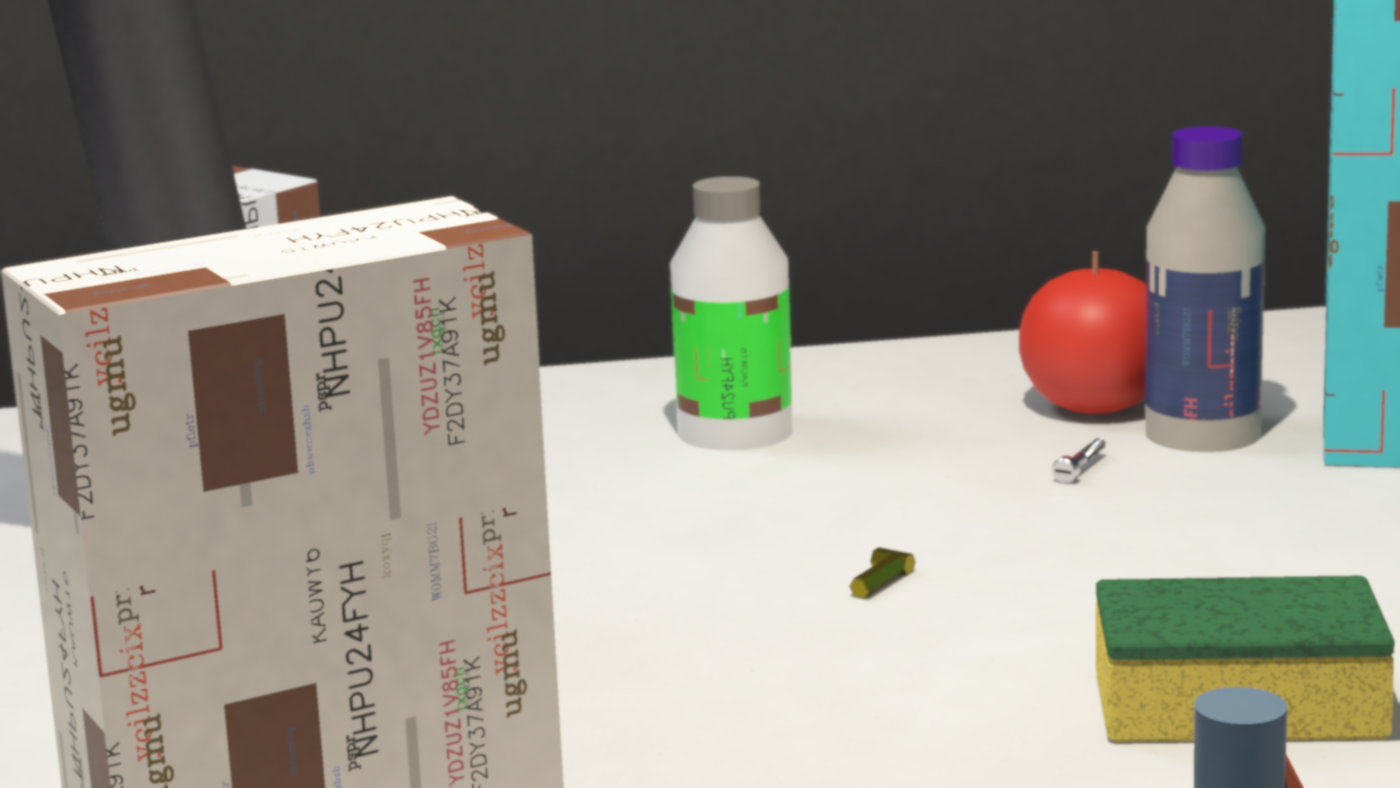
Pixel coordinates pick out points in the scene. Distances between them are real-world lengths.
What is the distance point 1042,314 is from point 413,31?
0.39 meters

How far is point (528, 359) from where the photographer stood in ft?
2.95

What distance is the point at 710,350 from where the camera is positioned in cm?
130.2

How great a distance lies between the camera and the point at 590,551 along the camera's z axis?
119.7 cm

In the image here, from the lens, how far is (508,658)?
3.023ft

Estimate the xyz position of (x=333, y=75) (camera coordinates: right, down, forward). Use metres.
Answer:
(-0.191, -0.166, 1.506)

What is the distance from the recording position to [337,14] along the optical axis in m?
1.50

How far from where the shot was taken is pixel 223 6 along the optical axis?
1.49 metres

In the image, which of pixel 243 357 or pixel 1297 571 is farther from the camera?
pixel 1297 571

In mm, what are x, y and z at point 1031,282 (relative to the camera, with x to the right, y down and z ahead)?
(183, -62, 1592)

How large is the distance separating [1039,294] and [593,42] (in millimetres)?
314

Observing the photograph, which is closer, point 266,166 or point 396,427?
point 396,427

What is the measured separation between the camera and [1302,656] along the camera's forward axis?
3.223ft

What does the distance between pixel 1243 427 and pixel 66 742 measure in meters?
0.59

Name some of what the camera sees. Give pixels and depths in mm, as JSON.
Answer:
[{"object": "bolt", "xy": [1072, 464], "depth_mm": 1249}, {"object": "hex key", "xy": [882, 571], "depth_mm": 1142}]

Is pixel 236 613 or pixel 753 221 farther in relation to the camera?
pixel 753 221

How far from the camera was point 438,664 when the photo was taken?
90.9 cm

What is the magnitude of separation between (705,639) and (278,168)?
1.698 ft
